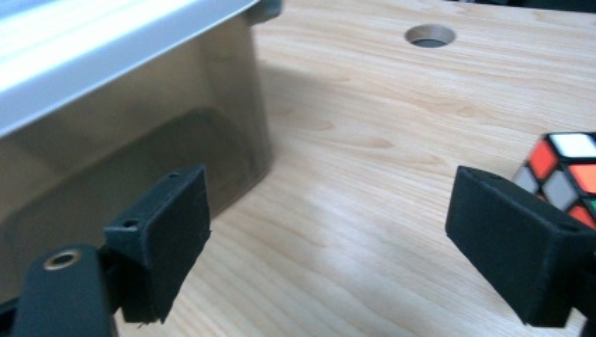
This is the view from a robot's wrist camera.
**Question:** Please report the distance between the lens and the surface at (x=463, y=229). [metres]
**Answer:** 0.091 metres

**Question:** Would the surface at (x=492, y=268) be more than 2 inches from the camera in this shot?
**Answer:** Yes

